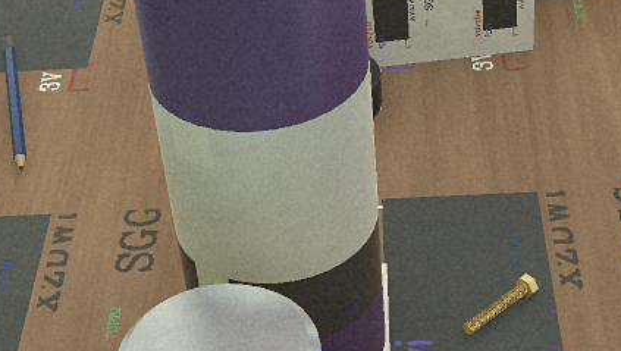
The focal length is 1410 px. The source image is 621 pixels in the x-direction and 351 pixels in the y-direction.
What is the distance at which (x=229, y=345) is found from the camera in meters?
0.507

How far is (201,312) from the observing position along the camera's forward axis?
0.522 metres

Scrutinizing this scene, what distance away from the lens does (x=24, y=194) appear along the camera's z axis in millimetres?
761

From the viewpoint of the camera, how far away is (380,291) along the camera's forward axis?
631 millimetres

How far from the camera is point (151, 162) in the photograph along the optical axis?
774 mm

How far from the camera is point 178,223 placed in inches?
23.28

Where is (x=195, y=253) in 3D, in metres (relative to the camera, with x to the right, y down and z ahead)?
(-0.047, 0.032, 0.588)

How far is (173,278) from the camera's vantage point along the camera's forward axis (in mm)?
700

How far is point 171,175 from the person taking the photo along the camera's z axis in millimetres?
572

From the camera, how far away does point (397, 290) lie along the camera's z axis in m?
0.681
